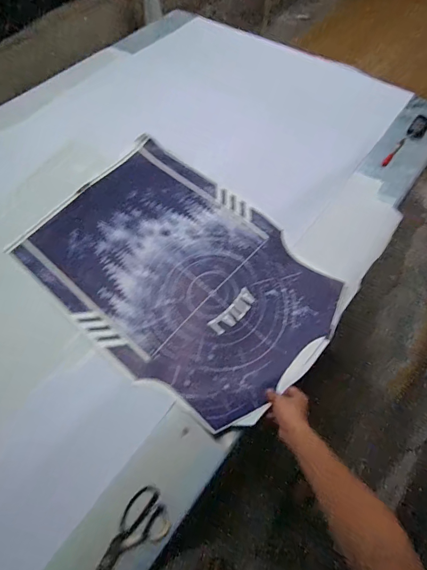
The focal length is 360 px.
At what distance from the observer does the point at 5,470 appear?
0.656 meters

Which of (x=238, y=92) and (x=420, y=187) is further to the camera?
(x=420, y=187)

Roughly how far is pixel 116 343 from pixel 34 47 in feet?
5.314

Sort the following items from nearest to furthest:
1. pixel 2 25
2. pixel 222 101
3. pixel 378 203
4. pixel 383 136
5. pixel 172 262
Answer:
pixel 172 262
pixel 378 203
pixel 383 136
pixel 222 101
pixel 2 25

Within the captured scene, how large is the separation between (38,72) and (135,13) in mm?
554

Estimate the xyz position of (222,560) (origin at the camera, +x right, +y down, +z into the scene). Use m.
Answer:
(0.015, 0.437, 0.569)

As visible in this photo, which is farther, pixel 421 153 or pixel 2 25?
pixel 2 25

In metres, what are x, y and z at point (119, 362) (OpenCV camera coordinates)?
(-0.198, 0.163, 0.752)

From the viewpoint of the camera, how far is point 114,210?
0.922m

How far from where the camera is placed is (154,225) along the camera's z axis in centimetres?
89.5

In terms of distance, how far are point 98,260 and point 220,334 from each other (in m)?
0.344

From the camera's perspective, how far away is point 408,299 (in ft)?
5.315

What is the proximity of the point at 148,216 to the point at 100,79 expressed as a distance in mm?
621

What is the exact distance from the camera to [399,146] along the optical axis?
3.432 feet

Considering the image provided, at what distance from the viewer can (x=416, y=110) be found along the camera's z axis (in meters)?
1.103

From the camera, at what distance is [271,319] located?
0.793 metres

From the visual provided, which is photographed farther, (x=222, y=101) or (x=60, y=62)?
(x=60, y=62)

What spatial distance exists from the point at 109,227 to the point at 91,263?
0.107 m

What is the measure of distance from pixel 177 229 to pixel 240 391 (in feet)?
1.362

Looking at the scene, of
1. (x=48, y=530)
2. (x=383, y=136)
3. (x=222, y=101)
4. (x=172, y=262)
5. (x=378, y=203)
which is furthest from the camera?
(x=222, y=101)

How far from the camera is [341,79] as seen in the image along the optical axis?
3.795ft

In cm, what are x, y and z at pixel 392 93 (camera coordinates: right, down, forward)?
(56.5, -60.4, 113.0)

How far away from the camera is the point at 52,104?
1.163 metres
